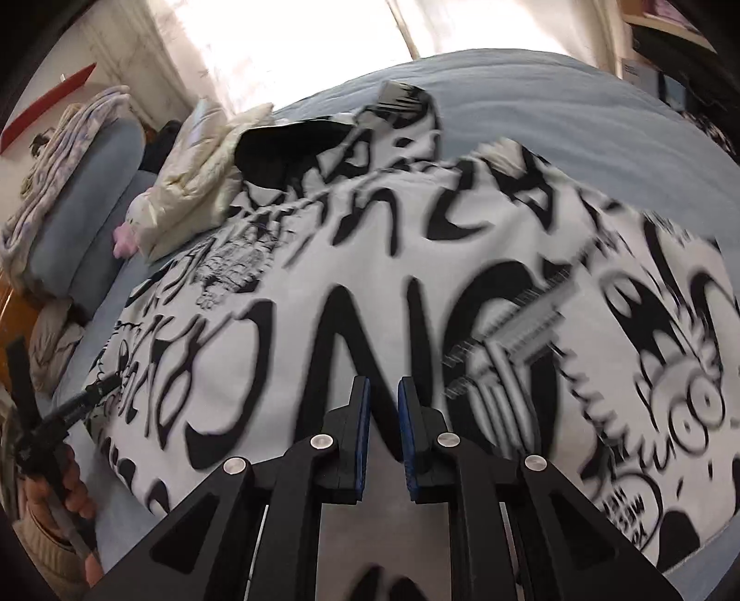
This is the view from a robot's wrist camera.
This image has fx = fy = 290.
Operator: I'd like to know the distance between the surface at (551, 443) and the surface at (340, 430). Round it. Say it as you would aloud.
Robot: Nine centimetres
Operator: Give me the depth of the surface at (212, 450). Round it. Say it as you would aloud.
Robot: Fifteen centimetres
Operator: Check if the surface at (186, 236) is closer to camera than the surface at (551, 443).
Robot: No
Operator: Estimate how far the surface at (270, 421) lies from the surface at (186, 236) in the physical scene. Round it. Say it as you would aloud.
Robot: Forty-eight centimetres
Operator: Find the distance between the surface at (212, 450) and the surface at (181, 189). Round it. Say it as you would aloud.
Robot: Fifty-two centimetres
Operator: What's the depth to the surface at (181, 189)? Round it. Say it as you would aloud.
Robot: Forty-three centimetres
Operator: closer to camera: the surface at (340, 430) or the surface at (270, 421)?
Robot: The surface at (340, 430)
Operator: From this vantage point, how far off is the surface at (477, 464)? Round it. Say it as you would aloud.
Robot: Seven centimetres
